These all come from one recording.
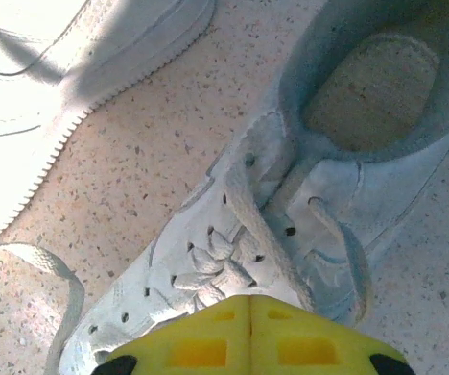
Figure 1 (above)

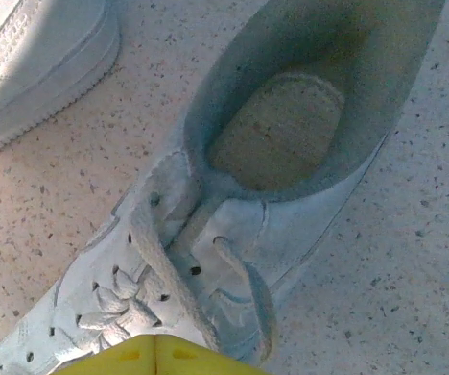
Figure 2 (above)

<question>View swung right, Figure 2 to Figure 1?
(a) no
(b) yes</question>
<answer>(a) no</answer>
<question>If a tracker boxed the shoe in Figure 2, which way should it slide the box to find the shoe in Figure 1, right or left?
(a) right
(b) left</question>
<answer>(a) right</answer>
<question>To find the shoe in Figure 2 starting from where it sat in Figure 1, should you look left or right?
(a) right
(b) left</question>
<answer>(b) left</answer>
